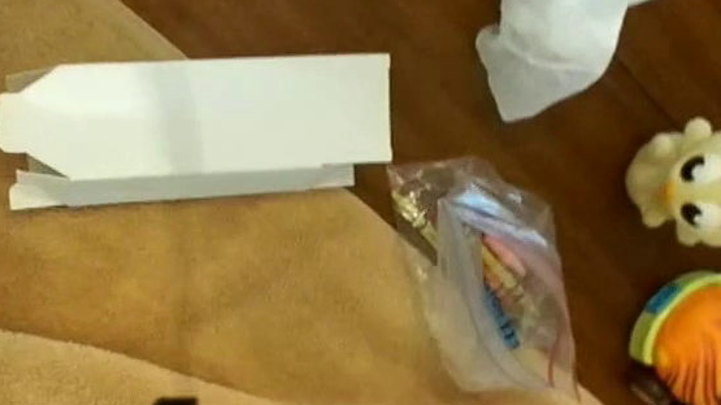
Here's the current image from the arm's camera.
Let me know the depth of the spot at pixel (459, 40). In inches, please. A rough figure will do.
22 inches
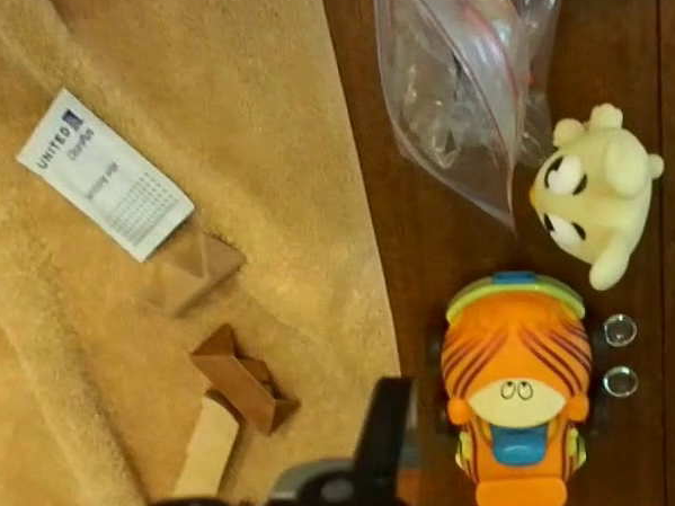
Let me know the depth of the spot at pixel (559, 343). In inches, please. A rough figure will do.
16 inches
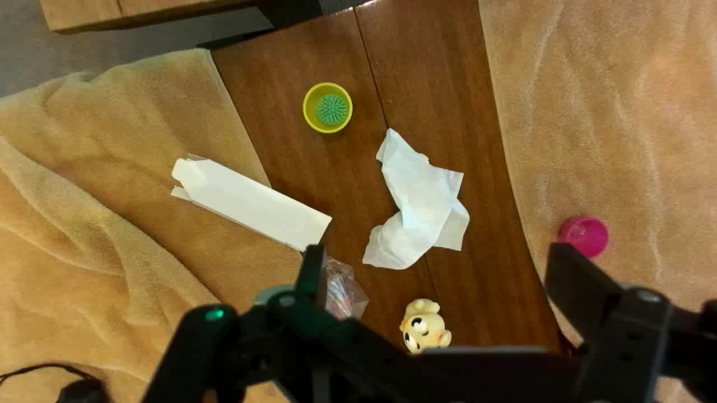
Let me know the depth of the spot at pixel (264, 366). In inches, please. A rough figure will do.
5 inches
